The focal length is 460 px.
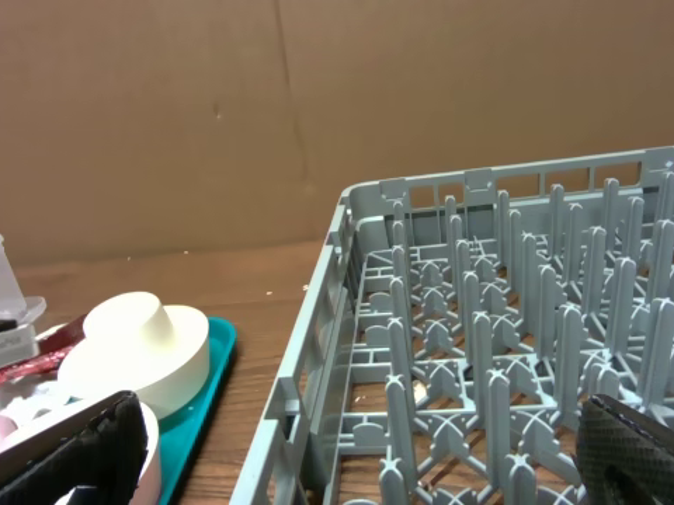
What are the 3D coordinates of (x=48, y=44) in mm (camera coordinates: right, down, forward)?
(-365, -264, 589)

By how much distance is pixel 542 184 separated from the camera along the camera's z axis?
0.479 m

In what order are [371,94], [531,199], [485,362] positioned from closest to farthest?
[485,362] → [531,199] → [371,94]

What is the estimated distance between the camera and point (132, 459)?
0.093 meters

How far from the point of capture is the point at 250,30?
21.45 inches

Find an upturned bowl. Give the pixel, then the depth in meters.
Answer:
(139, 357), 0.348 meters

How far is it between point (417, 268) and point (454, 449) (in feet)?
0.787

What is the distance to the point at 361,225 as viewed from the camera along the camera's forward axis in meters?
0.524

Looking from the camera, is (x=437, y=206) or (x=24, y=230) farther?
(x=24, y=230)

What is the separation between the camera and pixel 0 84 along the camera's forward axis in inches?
24.62

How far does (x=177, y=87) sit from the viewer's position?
1.935 ft

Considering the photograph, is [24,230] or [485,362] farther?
[24,230]

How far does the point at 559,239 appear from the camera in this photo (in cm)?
44.8

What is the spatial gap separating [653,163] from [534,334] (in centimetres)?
24.0

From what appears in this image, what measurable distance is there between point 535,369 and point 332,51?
0.419 m

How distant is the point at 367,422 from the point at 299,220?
372 mm

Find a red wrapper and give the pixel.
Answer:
(35,368)

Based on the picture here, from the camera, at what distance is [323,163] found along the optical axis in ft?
1.993

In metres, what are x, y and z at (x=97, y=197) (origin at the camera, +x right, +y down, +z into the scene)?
(-0.349, -0.081, 0.680)
